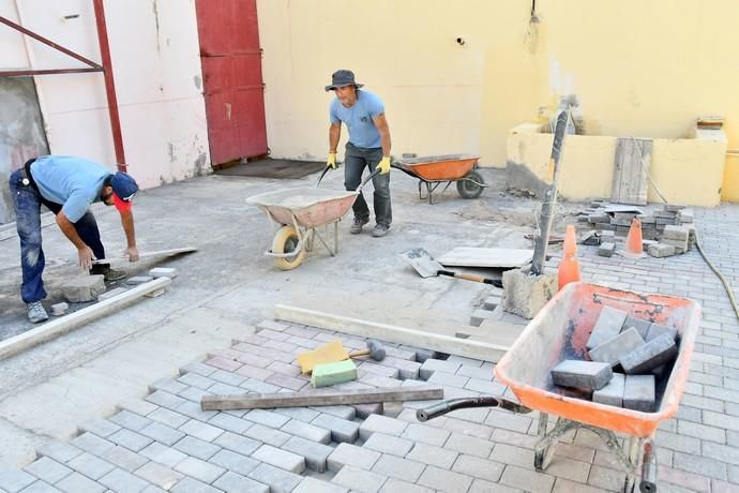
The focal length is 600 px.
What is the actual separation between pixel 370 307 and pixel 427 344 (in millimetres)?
941

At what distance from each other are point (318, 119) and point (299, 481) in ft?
28.8

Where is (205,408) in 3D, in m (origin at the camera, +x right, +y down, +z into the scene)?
(-0.84, 0.83, 3.09)

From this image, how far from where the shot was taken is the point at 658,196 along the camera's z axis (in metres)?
7.32

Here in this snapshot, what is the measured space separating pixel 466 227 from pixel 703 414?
381 cm

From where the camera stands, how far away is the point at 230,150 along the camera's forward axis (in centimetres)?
1050

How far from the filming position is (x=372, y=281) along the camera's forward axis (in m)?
5.05

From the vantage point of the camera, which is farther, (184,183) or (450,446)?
(184,183)

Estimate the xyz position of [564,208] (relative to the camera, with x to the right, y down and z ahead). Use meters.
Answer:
(2.35, -0.46, 7.23)

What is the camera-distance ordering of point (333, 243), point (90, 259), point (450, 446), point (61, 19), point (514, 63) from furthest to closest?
point (514, 63) → point (61, 19) → point (333, 243) → point (90, 259) → point (450, 446)

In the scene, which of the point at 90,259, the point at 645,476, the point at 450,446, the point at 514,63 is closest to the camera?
the point at 645,476

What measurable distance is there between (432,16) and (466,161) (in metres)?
3.16

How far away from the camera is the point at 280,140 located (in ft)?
36.8

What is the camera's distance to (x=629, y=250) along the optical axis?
547 cm

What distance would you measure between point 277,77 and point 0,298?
7034 mm

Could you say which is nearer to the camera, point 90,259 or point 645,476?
point 645,476

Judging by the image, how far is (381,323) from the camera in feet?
13.9

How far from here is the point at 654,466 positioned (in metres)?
2.10

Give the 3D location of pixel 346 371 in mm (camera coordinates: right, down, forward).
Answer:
(-126, 683, 3289)

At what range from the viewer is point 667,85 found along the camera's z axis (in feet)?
26.6

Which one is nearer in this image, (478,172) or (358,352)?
(358,352)

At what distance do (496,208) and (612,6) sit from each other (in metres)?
3.38

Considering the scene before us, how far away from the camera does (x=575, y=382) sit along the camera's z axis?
2.38 meters
